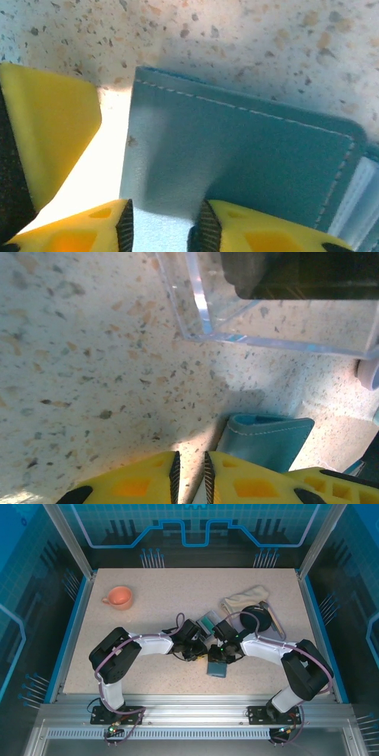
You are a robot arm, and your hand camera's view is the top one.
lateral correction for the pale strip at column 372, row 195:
right
